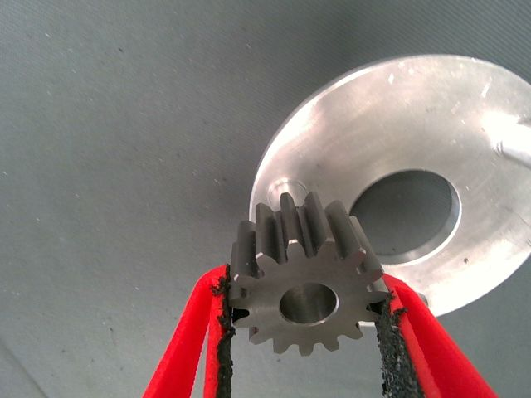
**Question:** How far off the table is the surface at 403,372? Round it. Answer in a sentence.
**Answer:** Its height is 3 in.

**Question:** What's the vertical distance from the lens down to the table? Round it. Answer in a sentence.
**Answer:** It's 5 in up.

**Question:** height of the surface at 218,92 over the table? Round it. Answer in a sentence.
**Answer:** Its height is 0 in.

